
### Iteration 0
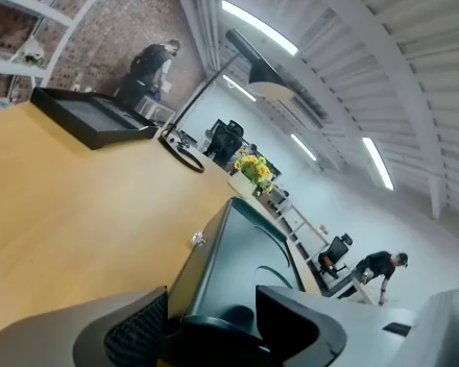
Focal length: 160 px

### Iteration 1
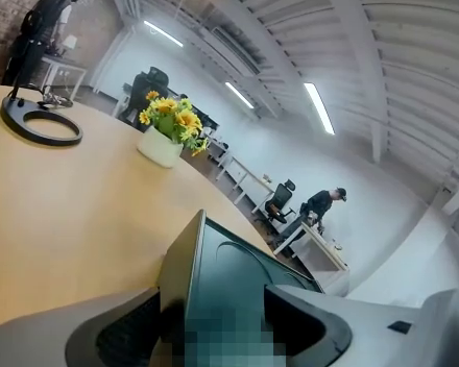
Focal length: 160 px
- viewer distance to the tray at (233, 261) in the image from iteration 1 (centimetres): 12.2
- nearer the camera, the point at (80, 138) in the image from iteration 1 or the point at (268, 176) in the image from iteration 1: point at (80, 138) in the image from iteration 1
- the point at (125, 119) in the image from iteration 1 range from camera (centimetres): 160.2
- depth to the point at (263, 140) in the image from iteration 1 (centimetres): 482.0
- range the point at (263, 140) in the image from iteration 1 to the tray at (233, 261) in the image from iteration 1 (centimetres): 500.9
